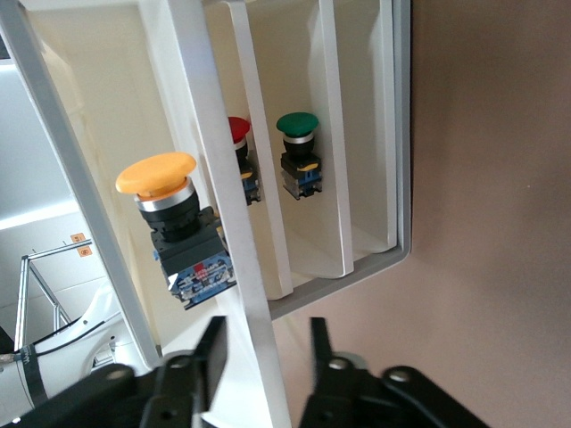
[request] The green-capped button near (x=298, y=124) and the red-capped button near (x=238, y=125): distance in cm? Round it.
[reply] about 6 cm
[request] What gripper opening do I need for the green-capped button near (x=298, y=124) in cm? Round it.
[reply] about 4 cm
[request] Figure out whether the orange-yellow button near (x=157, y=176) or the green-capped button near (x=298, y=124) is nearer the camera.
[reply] the orange-yellow button
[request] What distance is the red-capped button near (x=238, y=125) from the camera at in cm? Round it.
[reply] about 29 cm
